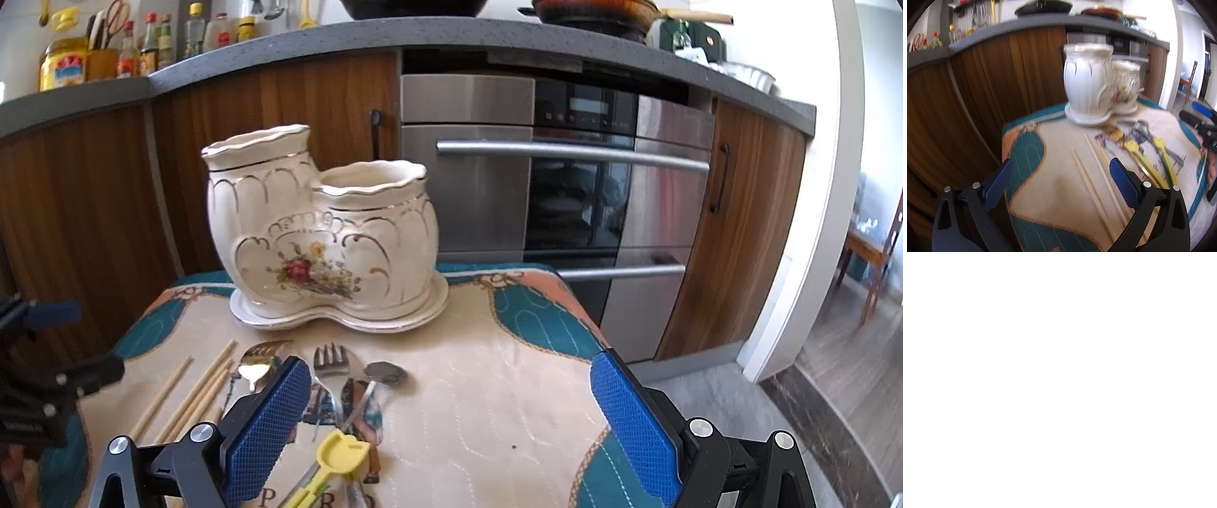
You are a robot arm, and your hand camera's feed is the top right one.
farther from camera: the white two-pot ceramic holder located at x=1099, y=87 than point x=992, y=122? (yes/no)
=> No.
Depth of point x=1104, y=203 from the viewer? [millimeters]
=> Approximately 121 mm.
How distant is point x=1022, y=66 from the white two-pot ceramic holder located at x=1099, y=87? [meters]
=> Approximately 0.340 m.
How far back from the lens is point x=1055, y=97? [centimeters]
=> Approximately 51.5 cm.
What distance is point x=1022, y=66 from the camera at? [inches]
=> Approximately 15.3 in.
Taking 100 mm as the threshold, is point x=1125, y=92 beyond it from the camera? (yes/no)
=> Yes.
